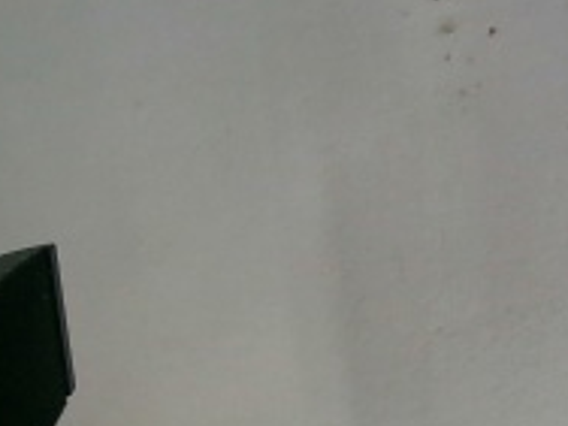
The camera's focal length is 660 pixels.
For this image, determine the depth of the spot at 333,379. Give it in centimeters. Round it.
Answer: 25cm
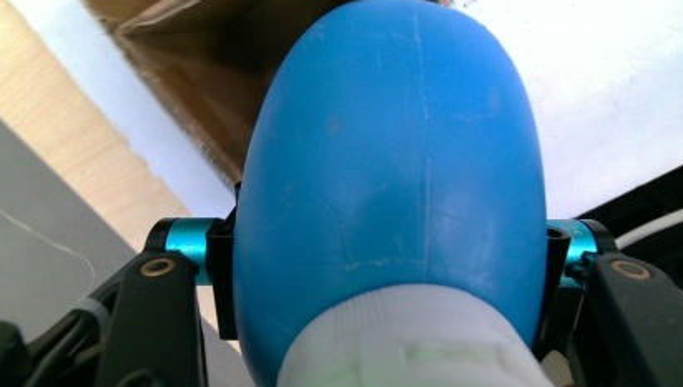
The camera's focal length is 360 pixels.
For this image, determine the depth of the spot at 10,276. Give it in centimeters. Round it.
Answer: 110cm
